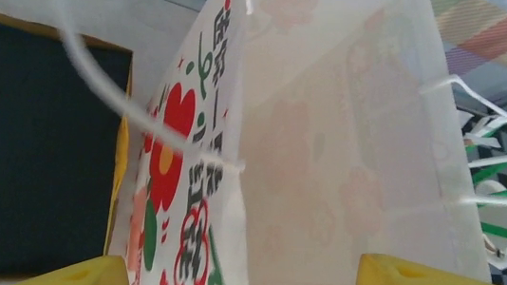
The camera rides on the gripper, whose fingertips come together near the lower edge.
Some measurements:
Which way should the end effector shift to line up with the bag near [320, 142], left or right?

Right.

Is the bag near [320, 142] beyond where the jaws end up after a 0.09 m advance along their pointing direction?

Yes.

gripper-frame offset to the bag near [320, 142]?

0.063 m to the right, 0.062 m down, 0.190 m forward.

